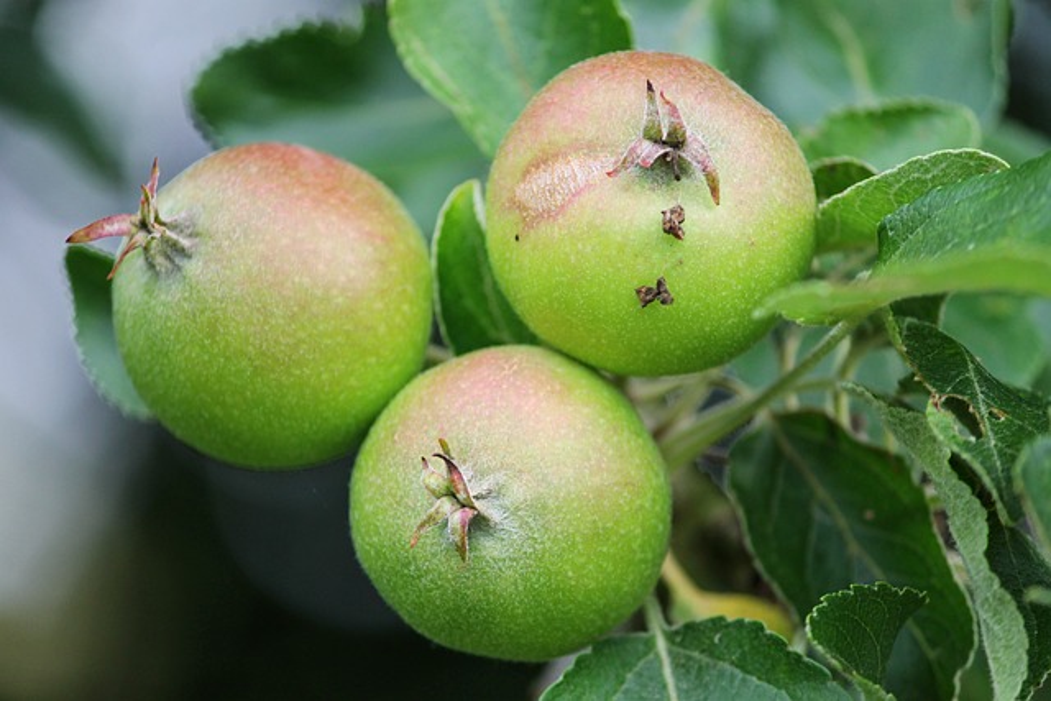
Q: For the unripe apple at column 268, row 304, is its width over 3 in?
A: No
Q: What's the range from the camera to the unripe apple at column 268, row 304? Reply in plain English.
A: From the viewpoint of this photo, the unripe apple at column 268, row 304 is 8.4 in away.
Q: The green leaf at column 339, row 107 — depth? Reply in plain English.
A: The camera is separated from the green leaf at column 339, row 107 by 12.3 in.
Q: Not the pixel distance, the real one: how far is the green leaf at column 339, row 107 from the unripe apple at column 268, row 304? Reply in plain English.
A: From the green leaf at column 339, row 107 to the unripe apple at column 268, row 304 it is 4.1 in.
